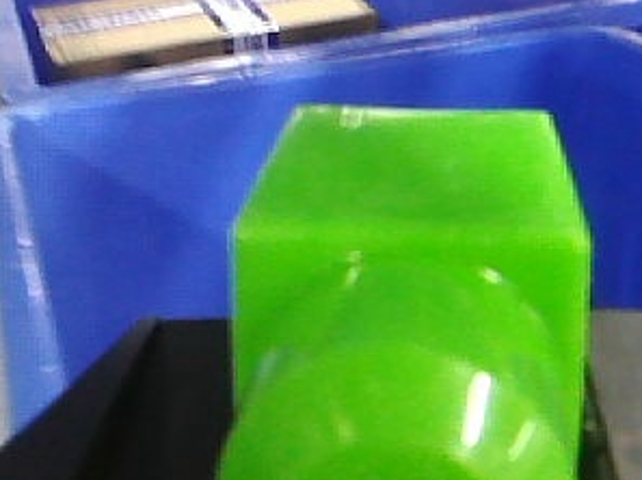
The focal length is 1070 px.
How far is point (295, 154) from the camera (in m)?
0.106
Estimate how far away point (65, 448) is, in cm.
8.6
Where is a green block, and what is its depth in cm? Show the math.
Location: (411, 327)
Endpoints: (235, 367), (585, 388)
Apparent span = √((585 − 235)² + (388 − 367)²) = 351 px
Real span ≈ 2.9 cm
Depth = focal length × real span / apparent span = 1070 × 2.9 / 351 = 8.8 cm
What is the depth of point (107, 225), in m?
0.493
